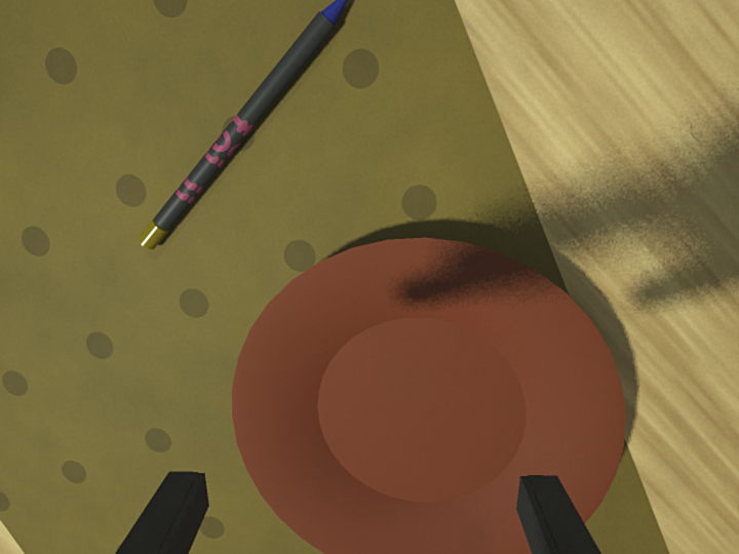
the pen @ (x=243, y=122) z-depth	17.0 centimeters
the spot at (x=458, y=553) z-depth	20.1 centimeters
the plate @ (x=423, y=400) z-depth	19.3 centimeters
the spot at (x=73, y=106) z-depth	18.4 centimeters
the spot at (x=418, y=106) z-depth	16.8 centimeters
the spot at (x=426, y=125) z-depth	16.9 centimeters
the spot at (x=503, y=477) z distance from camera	19.7 centimeters
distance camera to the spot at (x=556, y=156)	16.7 centimeters
